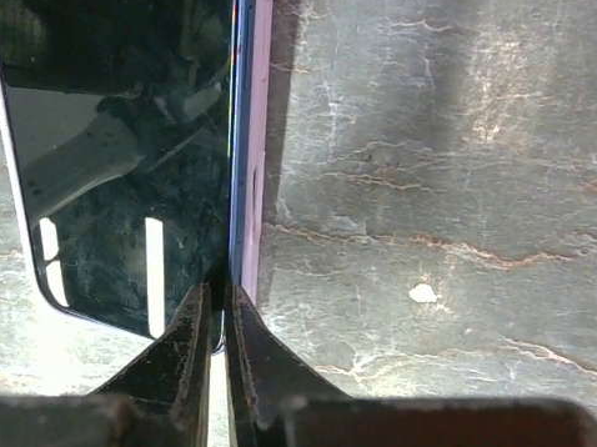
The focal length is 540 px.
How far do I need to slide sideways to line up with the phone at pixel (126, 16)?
Left: 0.9 inches
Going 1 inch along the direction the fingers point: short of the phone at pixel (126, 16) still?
Yep
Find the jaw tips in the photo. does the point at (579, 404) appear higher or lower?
Lower
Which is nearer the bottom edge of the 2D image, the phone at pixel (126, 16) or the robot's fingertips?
The robot's fingertips
